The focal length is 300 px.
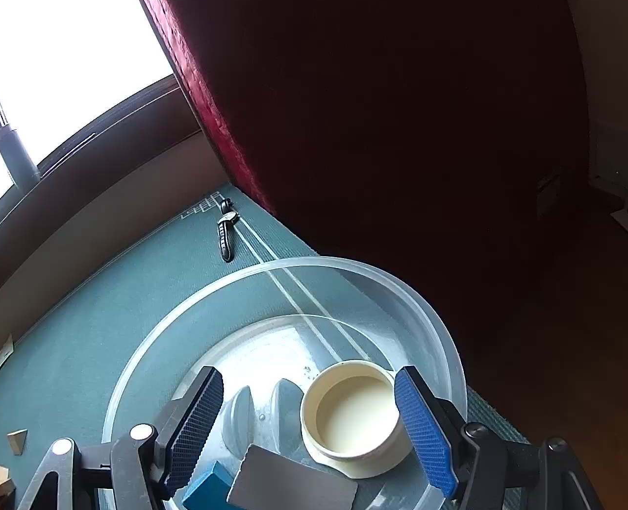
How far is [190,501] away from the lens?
10.8 centimetres

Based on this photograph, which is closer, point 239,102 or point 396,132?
point 239,102

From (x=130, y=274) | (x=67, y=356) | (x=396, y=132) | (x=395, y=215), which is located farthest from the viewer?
(x=395, y=215)

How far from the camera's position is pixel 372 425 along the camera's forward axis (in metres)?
0.125

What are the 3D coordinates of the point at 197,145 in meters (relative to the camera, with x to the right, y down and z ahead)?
(-0.241, -0.235, 0.569)

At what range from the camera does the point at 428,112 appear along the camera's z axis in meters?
0.466

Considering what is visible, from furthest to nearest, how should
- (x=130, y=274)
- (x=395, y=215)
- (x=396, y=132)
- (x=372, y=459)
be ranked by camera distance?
(x=395, y=215), (x=396, y=132), (x=130, y=274), (x=372, y=459)

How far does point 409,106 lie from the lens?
44.5 cm

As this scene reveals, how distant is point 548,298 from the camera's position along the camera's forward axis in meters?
0.773

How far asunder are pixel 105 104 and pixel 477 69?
85.8cm

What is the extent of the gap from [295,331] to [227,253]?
0.513 ft

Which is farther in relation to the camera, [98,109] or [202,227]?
[98,109]

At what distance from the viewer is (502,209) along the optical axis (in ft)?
2.171

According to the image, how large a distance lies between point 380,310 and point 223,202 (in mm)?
340

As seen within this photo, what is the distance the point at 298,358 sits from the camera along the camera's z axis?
193mm

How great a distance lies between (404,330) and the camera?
0.169m

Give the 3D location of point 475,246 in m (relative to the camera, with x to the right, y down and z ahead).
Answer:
(0.386, -0.030, 0.649)

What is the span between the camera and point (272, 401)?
6.70 inches

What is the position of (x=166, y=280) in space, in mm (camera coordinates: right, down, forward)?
(-185, 28, 346)

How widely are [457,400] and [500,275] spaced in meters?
0.813

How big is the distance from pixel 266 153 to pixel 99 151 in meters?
0.393

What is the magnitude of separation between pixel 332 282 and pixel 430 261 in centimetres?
41.9

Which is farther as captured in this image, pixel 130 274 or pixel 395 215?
pixel 395 215
